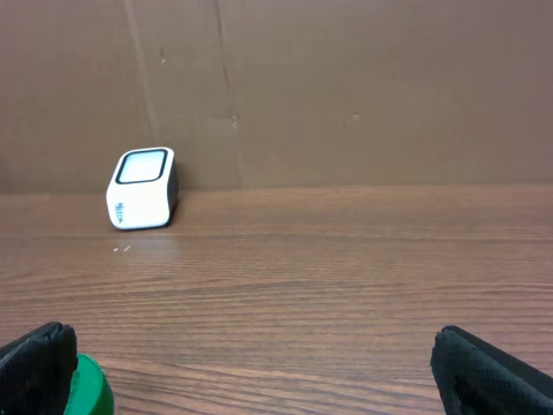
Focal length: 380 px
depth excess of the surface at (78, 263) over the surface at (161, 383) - 174 millimetres
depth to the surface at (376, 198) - 572 millimetres
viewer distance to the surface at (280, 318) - 358 millimetres
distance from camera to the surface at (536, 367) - 294 millimetres
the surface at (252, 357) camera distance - 319 millimetres
